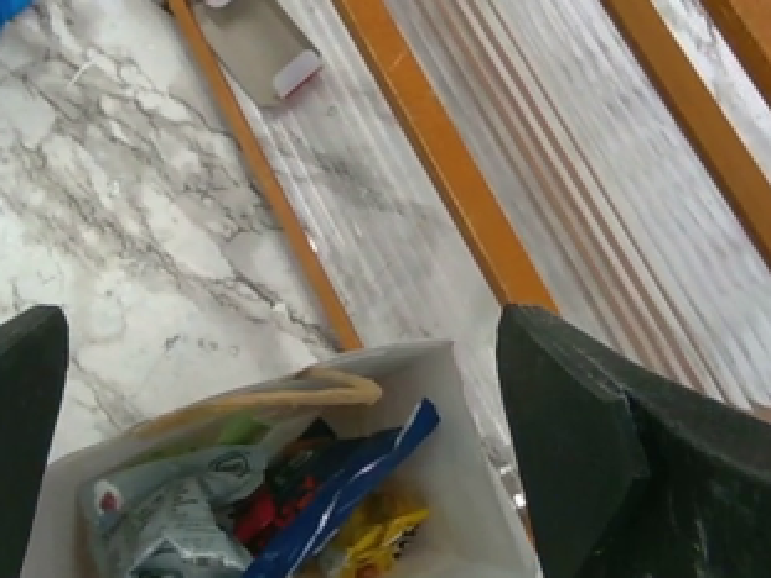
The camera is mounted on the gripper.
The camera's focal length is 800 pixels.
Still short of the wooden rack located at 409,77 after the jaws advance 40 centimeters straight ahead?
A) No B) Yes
A
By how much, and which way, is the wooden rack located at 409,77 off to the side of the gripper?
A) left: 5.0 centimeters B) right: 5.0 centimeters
B
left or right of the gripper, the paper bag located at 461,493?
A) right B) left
A
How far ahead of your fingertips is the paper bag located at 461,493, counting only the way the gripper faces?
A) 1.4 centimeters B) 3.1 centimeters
B
